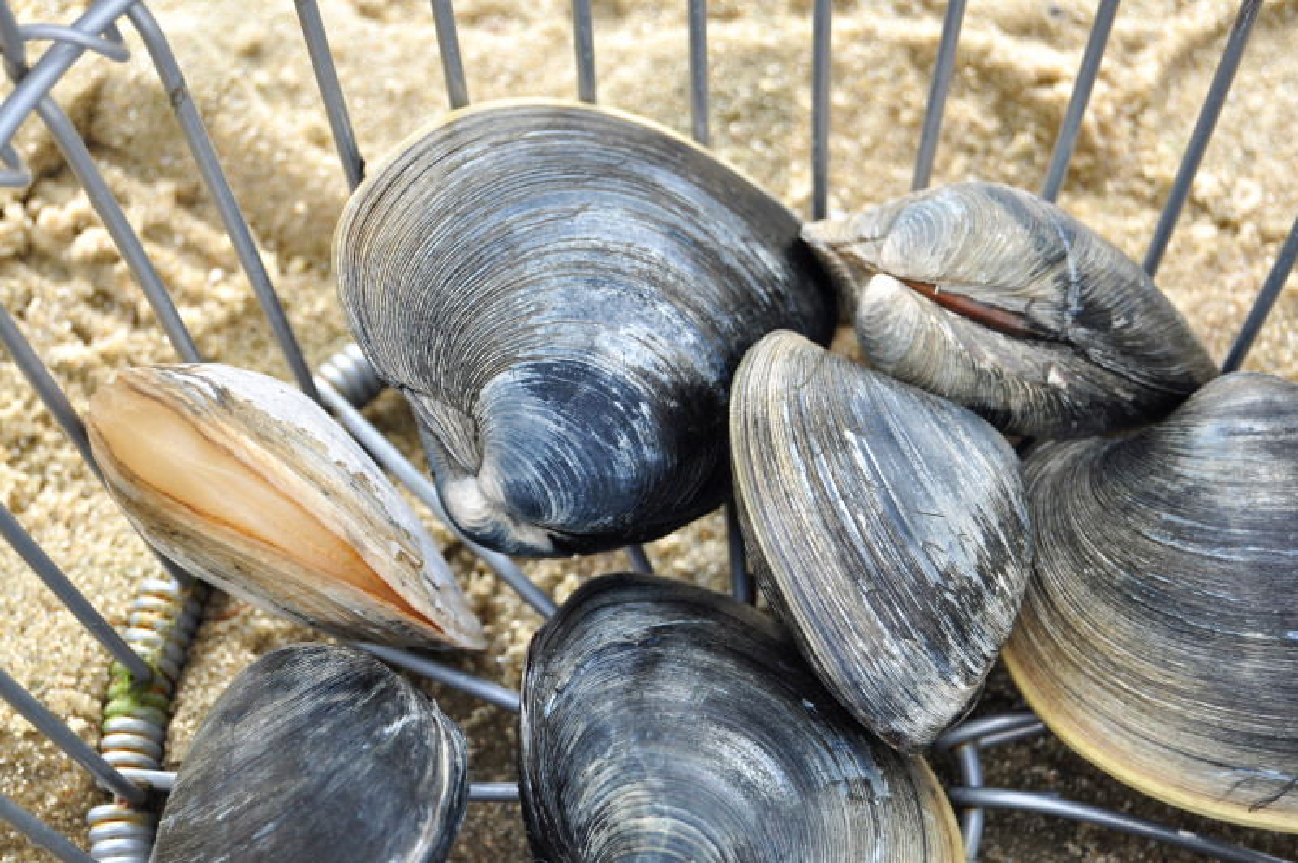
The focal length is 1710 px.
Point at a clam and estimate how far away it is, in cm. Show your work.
Pixel: (568, 315)
Edges: (417, 135), (724, 495)
Span in pixels = √((724 - 417)² + (495 - 135)²) = 473 px
Real span ≈ 8.6 cm
Depth = focal length · real span / span in pixels = 1710 · 8.6 / 473 = 31.1 cm
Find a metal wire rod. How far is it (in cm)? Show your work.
Pixel: (117, 226)
Edges: (42, 99), (195, 362)
Span in pixels = √((195 - 42)² + (362 - 99)²) = 304 px
Real span ≈ 5.1 cm
Depth = focal length · real span / span in pixels = 1710 · 5.1 / 304 = 28.7 cm
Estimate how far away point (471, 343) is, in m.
0.306
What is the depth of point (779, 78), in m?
0.396
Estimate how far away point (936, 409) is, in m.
0.296
